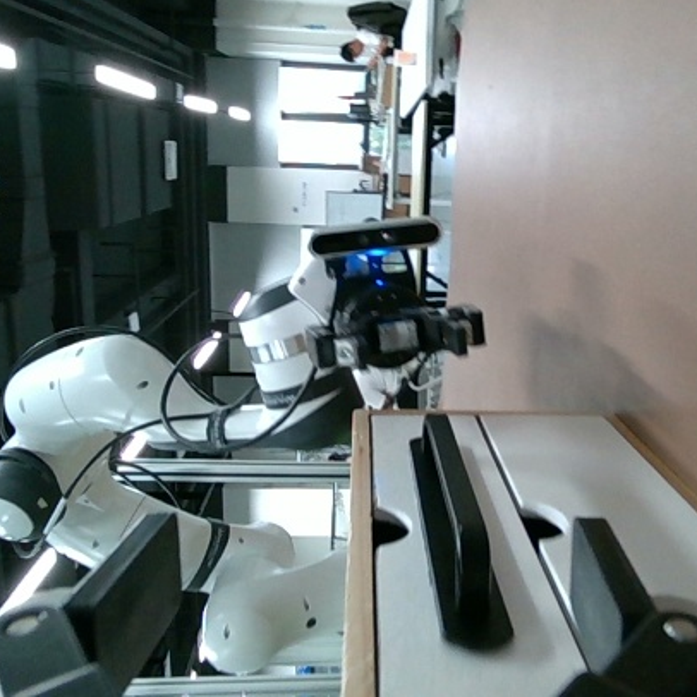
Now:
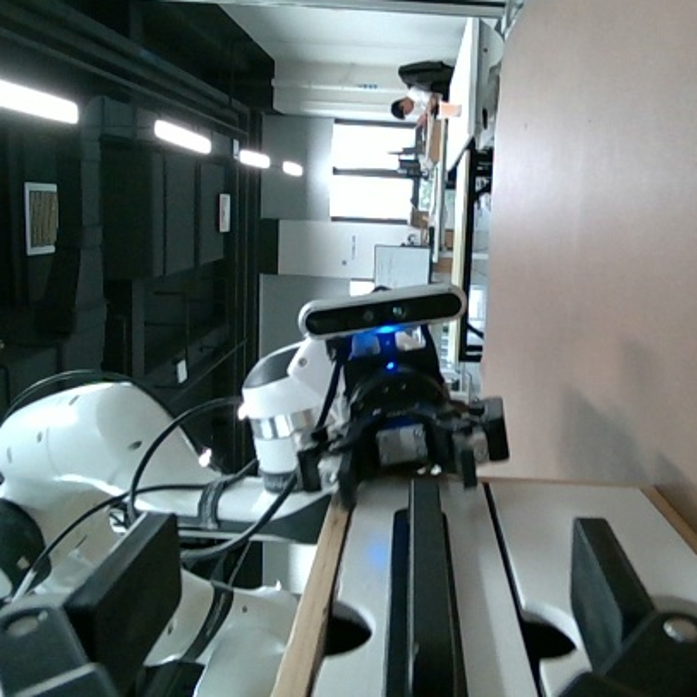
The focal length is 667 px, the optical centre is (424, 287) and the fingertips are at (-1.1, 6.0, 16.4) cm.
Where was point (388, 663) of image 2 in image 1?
[430, 546]
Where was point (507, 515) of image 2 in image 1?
[498, 439]
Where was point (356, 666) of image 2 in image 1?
[404, 551]
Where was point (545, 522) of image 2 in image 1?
[529, 442]
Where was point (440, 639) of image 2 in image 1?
[476, 519]
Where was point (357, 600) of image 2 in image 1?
[391, 506]
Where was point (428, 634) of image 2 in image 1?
[465, 519]
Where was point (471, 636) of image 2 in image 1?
[485, 525]
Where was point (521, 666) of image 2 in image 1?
[525, 546]
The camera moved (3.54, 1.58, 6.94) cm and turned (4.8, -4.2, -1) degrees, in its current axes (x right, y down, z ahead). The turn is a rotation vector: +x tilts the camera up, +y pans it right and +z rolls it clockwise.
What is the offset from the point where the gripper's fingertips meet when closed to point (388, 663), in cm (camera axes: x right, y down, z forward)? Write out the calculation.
Same point in image 1: (430, 546)
Lens distortion: small
With the camera's turn undone = (430, 546) rotated by (-4.8, 4.2, 1) degrees = (475, 614)
Disparity in x = 475 - 388 = 87 px
Pixels from centre = 475 - 424 = 51 px
Depth = (focal length × move right - pixels from centre × move ahead) / disparity = (667 × 3.54 - 51 × 6.94) / 87 = (2361.18 - 353.94) / 87 = 2007.24 / 87 = 23.1 cm
Right of the camera ≈ -1.3 cm
Down from the camera ≈ 13.2 cm
Offset = (right, down, depth) - fingertips = (-1.3, 13.2, 23.1) - (-1.1, 6.0, 16.4) = (-0.2, 7.2, 6.7) cm
Would the fingertips close on that exact spot? no
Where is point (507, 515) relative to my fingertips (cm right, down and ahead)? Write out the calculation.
Same point in image 1: (498, 439)
Lens distortion: small
With the camera's turn undone = (498, 439) rotated by (-4.8, 4.2, 1) degrees = (547, 503)
Disparity in x = 547 - 507 = 40 px
Pixels from centre = 547 - 424 = 123 px
Depth = (focal length × move right - pixels from centre × move ahead) / disparity = (667 × 3.54 - 123 × 6.94) / 40 = (2361.18 - 853.62) / 40 = 1507.56 / 40 = 37.7 cm
Right of the camera = (x - centre x) × depth / focal length = (507 - 424) × 37.7 / 667 = 4.7 cm
Down from the camera = (y - centre y) × depth / focal length = (515 - 287) × 37.7 / 667 = 12.9 cm
Offset = (right, down, depth) - fingertips = (4.7, 12.9, 37.7) - (-1.1, 6.0, 16.4) = (5.8, 6.9, 21.3) cm
Would the fingertips close on that exact spot? no
